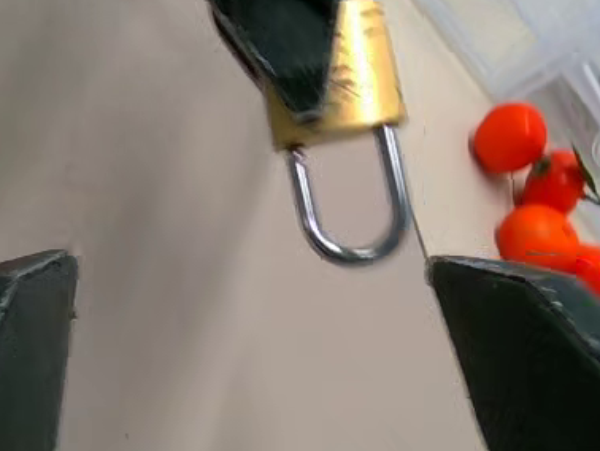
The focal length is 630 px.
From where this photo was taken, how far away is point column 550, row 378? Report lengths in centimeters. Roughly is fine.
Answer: 7
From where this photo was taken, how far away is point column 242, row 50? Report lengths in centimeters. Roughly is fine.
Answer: 12
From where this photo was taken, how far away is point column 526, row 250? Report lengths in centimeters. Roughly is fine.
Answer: 36
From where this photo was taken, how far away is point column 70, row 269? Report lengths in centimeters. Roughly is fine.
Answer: 10
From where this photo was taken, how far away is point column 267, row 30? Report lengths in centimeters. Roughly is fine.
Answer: 11
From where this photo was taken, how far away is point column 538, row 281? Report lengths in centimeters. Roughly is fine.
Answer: 8
